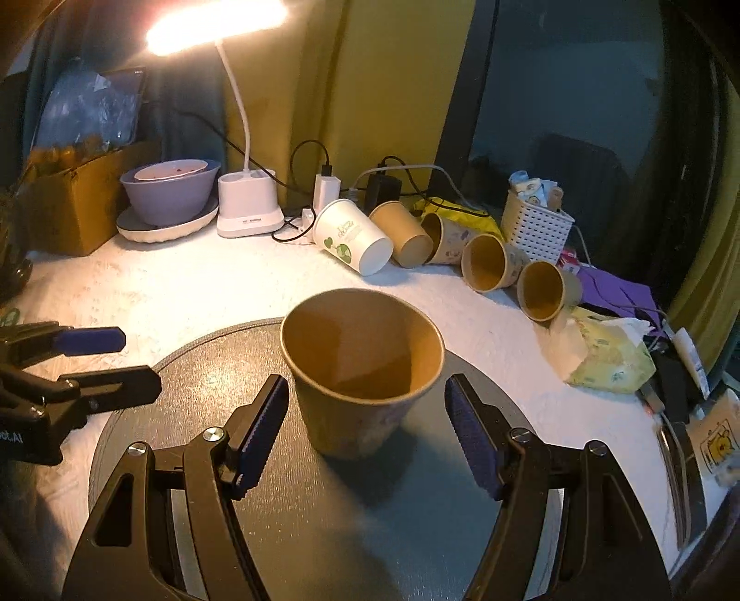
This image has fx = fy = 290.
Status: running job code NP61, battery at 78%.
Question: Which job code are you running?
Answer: Job code NP61.

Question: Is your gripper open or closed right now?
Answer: My gripper is open.

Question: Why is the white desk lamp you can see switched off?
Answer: It isn't off; it's lit.

Question: Compute the depth of the round grey mat at pixel x=324, y=518 in camera coordinates. I need it in inches.
Answer: 4.8

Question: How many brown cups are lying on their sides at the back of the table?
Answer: Four brown cups are lying on their sides there.

Question: What distance is the tissue pack at pixel x=606, y=356 from the camera at in inches?
Answer: 7.9

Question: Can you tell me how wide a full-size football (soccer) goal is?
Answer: A full-size football goal is 7.32 metres wide between the posts.

Question: If I'm looking through this camera, how far away is point x=126, y=317 in inches?
Answer: 8.0

